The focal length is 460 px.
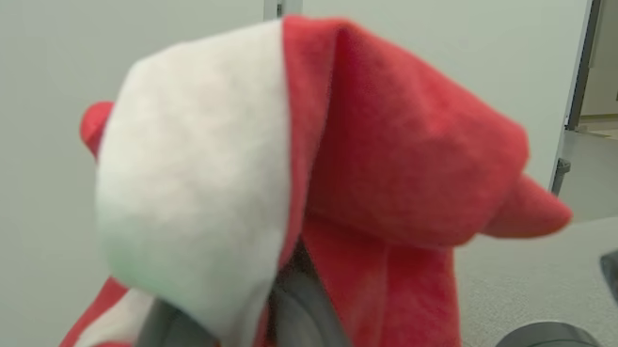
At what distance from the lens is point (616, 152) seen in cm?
366.5

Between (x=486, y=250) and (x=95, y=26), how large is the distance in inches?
27.76

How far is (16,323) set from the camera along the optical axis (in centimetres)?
71.2

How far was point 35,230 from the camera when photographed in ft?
2.286

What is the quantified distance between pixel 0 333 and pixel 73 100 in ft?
1.379

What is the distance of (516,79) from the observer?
1340 mm

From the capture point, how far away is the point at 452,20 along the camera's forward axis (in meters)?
1.142

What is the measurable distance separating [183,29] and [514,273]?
2.077ft

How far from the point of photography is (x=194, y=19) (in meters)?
0.776

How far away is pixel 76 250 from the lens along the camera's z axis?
2.446 ft

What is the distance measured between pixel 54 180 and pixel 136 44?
0.263 metres

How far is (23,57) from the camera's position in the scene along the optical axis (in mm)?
628

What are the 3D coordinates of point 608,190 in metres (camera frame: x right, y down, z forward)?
(1.565, 0.090, 2.690)

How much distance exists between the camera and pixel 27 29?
623mm

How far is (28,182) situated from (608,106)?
5.099m

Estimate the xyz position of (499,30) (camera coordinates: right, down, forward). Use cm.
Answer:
(47.4, -36.0, 124.9)

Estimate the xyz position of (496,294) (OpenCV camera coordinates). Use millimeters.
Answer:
(241, 158, 642)
